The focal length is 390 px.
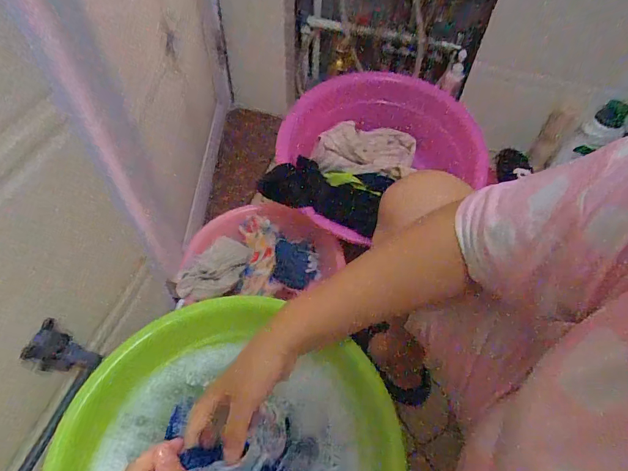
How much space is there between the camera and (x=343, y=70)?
2.595 ft

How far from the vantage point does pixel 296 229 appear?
2.960ft

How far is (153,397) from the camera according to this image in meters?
0.456

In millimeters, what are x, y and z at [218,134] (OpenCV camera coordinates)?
(-187, -199, 783)

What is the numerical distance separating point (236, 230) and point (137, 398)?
459 mm

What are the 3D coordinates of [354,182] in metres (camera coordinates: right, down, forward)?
(0.089, -0.116, 0.856)

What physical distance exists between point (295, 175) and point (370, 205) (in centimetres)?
17.8

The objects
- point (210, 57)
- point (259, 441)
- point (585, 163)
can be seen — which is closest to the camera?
point (585, 163)

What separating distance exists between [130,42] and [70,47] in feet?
0.243

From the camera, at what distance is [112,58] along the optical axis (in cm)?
58.3

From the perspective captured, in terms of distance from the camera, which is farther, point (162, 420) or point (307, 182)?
point (307, 182)

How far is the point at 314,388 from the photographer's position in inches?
18.97

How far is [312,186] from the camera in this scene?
850 mm

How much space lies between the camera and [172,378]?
47.1 centimetres

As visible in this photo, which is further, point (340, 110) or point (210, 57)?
point (340, 110)

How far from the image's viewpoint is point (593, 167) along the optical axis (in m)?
0.265

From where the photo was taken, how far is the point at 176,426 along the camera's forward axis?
0.450 meters

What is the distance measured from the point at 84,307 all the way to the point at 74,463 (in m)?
0.290

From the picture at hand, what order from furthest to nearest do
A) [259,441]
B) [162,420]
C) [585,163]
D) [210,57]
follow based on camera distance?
[210,57] → [162,420] → [259,441] → [585,163]

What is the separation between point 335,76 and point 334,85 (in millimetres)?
25

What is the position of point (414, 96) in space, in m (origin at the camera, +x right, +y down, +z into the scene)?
(0.221, -0.302, 0.854)

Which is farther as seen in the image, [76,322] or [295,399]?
[76,322]

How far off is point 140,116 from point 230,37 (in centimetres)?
22.0
